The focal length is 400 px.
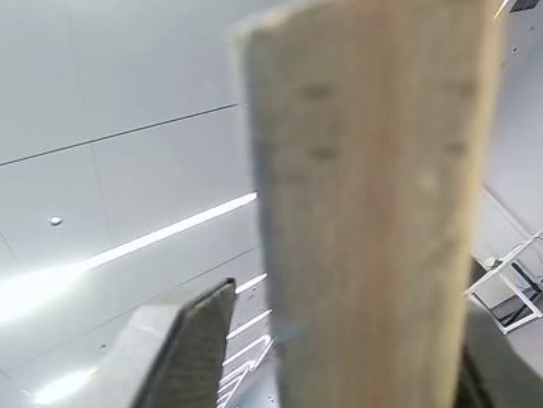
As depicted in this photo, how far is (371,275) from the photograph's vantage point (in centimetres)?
5.5

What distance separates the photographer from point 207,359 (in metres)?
0.078

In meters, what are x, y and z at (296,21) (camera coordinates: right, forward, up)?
(0.003, 0.053, 0.022)

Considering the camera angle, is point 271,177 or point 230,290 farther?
point 230,290

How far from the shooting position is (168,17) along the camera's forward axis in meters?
1.999

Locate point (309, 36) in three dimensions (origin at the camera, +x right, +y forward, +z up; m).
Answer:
(0.005, 0.053, 0.021)

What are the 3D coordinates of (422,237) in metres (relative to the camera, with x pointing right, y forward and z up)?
(0.021, 0.054, -0.005)

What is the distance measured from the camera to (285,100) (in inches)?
2.18

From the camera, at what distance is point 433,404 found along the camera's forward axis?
55mm

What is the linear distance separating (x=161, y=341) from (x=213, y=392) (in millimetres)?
21

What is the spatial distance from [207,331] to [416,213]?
1.86 inches

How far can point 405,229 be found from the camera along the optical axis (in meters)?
0.054

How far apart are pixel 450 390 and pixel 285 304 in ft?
0.094

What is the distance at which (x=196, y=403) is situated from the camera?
72 millimetres

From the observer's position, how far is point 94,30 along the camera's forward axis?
1.877m

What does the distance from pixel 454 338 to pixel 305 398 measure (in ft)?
0.081

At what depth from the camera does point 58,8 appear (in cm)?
175.1

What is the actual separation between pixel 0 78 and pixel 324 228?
6.942 feet

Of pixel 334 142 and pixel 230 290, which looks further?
pixel 230 290

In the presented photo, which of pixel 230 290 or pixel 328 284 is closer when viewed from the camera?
pixel 328 284
